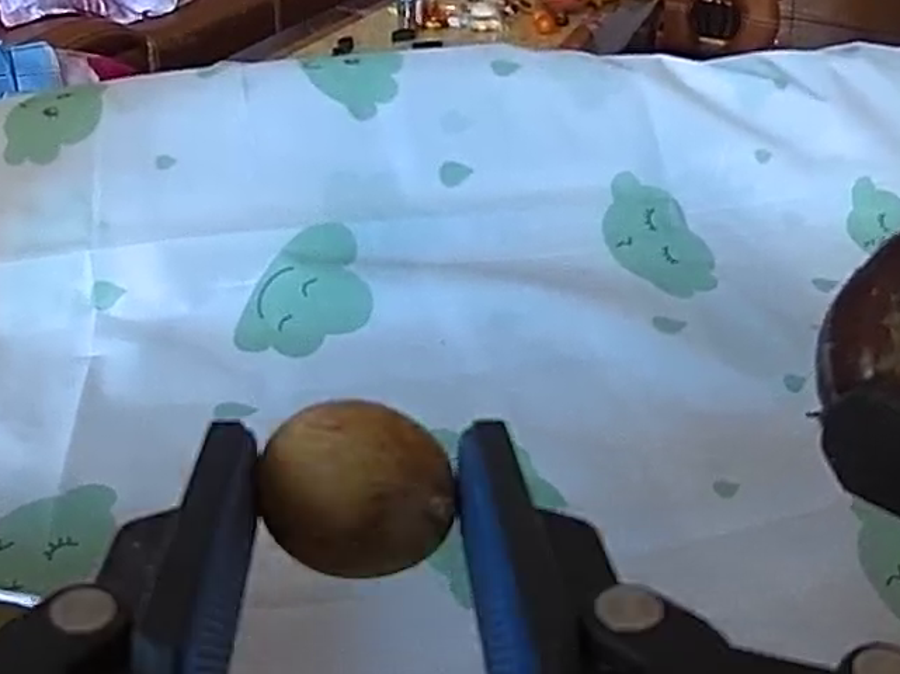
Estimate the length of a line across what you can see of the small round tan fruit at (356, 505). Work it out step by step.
Physical size ≈ 2.5 cm
Edge pixels: (356, 399), (356, 579)
Size in pixels = 579 − 399 = 180 px
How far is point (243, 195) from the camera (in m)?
0.338
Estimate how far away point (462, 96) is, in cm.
36.1
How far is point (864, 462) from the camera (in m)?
0.106
